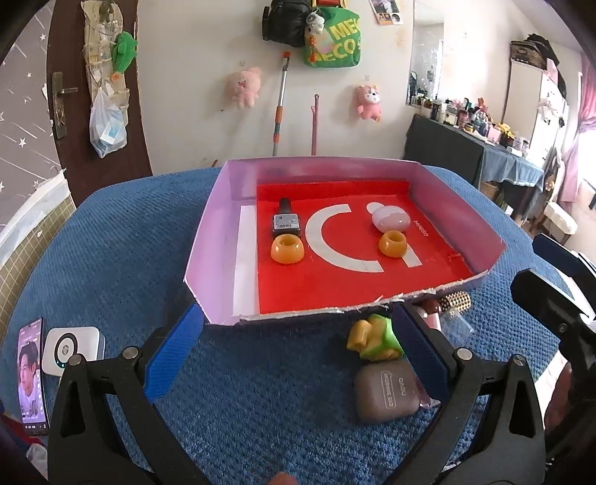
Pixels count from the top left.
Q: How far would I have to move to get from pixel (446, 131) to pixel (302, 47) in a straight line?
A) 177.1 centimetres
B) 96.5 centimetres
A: B
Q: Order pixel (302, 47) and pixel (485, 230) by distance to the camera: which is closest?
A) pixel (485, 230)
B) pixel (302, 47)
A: A
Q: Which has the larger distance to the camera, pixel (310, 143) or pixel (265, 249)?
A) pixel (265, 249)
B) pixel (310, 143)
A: B
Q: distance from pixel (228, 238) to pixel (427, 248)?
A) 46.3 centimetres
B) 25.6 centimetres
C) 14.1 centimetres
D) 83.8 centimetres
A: B
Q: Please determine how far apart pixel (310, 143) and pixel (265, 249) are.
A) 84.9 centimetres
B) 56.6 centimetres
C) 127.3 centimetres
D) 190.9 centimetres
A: C
